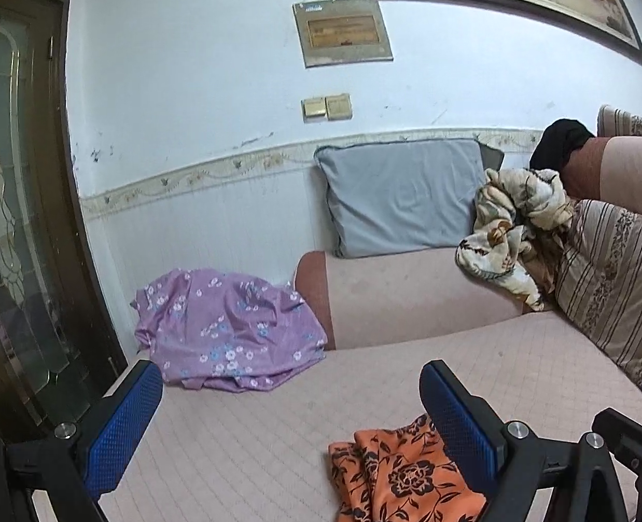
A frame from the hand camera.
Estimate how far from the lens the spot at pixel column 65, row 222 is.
92.2 cm
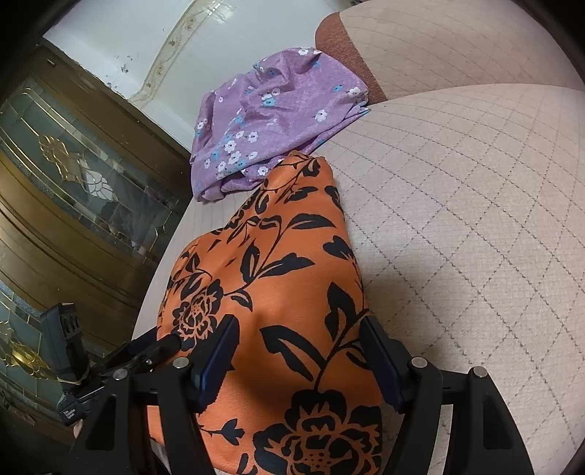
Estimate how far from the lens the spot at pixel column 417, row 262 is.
15.1 cm
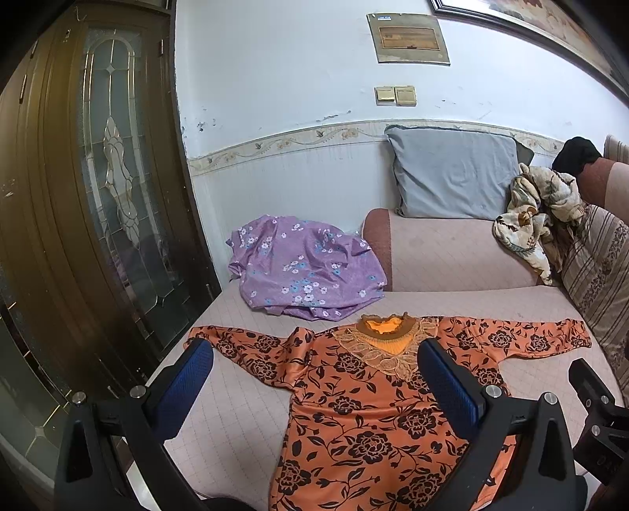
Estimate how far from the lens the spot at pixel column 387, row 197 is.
97.3 cm
